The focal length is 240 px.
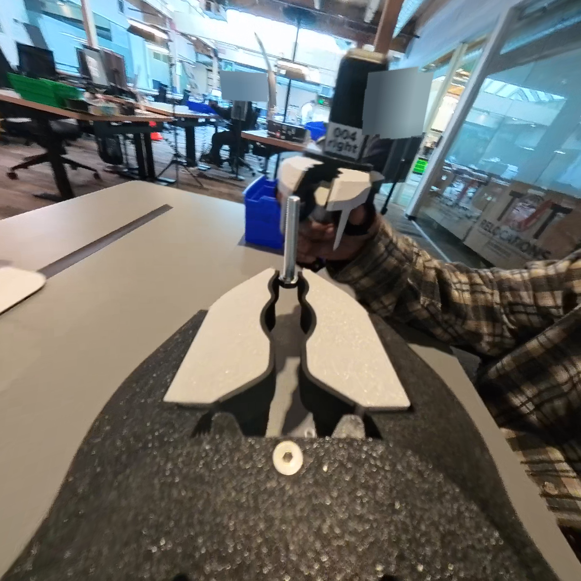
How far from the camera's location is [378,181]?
0.663ft

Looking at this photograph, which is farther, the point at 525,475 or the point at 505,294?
the point at 505,294

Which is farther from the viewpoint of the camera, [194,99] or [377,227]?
[194,99]

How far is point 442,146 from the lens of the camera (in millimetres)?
3492

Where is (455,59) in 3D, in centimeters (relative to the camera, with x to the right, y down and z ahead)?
(245.7, -343.9, 362.8)

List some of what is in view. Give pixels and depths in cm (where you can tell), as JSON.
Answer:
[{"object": "plaid sleeve", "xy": [440, 295], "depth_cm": 35.2}, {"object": "silver bolt", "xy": [290, 239], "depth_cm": 11.4}, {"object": "blue bin", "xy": [262, 217], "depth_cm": 48.3}, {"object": "grey table", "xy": [103, 314], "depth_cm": 29.3}, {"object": "glass wall", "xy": [509, 141]}]

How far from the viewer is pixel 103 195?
1.885ft

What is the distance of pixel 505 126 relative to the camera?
2.804 meters

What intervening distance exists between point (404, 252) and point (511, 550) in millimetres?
302

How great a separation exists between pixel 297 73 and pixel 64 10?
20.235ft

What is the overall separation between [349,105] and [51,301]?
1.301 ft

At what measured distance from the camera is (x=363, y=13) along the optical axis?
190.80 inches

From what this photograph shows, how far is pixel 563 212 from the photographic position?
1999 millimetres

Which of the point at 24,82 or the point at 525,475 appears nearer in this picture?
the point at 525,475

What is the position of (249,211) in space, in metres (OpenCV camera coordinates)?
(-0.081, -0.155, 0.481)

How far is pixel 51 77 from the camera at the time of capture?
307.0 centimetres

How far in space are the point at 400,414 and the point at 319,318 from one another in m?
0.041

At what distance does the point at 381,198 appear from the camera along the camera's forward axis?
4.433 m
